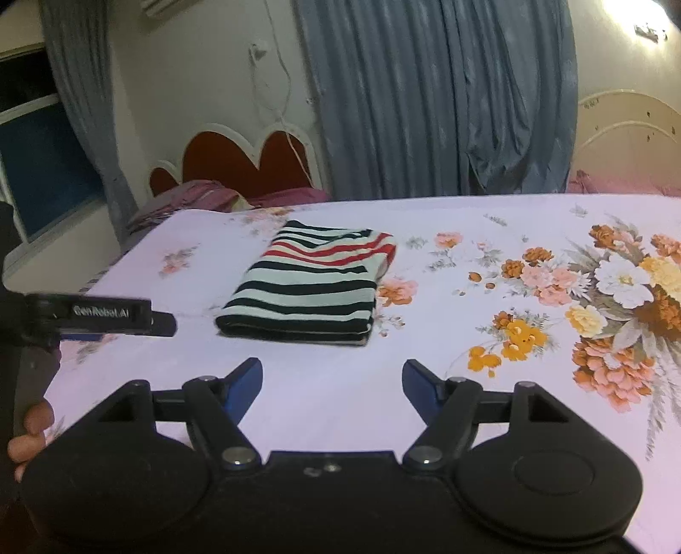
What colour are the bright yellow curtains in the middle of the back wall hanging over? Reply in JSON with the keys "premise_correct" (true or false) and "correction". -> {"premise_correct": false, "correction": "The curtains in the middle of the back wall are not bright yellow; they are grey-blue."}
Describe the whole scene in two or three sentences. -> A folded cloth with dark, white and red stripes lies on a pale pink surface printed with flowers in a bedroom. Behind it are headboards, long grey-blue curtains and a window on the left. The open jaws of a black gripper fill the bottom of the view, and a hand and part of another black device show at the left edge.
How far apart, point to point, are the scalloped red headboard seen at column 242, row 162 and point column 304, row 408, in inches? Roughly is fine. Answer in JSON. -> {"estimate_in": 72}
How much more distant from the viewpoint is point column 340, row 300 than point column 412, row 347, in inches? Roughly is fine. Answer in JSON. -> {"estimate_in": 3}
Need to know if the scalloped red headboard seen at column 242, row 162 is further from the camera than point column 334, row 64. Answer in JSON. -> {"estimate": true}
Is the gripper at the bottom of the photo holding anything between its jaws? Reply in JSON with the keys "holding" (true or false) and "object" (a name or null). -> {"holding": false, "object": null}
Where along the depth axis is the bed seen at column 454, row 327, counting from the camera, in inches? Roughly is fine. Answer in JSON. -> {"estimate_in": 14}
